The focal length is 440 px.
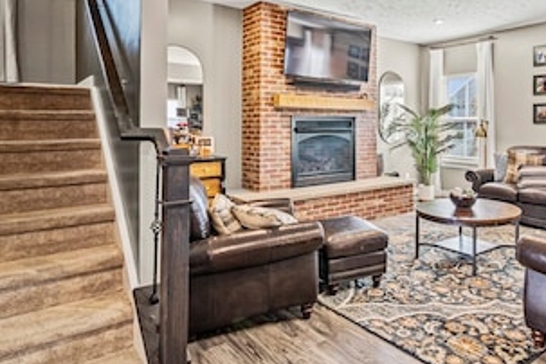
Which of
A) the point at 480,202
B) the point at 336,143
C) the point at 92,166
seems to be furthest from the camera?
the point at 336,143

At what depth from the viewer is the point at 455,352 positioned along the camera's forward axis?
2.37 metres

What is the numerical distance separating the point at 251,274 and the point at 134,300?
69 centimetres

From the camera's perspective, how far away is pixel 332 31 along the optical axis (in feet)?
18.2

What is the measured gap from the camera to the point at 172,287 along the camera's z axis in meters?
2.06

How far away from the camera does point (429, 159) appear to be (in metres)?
6.44

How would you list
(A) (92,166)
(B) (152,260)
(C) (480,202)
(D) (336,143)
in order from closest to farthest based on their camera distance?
1. (B) (152,260)
2. (A) (92,166)
3. (C) (480,202)
4. (D) (336,143)

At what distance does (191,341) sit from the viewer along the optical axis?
284 centimetres

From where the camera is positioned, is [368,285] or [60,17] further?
[60,17]

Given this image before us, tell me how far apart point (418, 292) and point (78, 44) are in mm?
3634

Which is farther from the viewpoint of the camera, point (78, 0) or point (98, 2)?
point (78, 0)

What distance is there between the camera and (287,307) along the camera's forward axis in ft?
9.52

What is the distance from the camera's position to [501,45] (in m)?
5.81

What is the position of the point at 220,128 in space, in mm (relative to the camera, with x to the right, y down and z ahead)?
(-570, -685, 5623)

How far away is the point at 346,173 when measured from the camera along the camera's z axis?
6.08 metres

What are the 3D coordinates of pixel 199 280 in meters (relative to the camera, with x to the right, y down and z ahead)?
(-0.36, 0.53, 2.69)

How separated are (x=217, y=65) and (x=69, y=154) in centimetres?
277

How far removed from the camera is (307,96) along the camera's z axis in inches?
219

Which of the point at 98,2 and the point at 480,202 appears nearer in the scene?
the point at 98,2

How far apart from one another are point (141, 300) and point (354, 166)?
425cm

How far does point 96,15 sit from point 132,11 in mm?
783

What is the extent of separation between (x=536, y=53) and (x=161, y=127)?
17.5ft

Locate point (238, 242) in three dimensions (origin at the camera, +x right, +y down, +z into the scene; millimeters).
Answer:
(-157, 334, 2727)
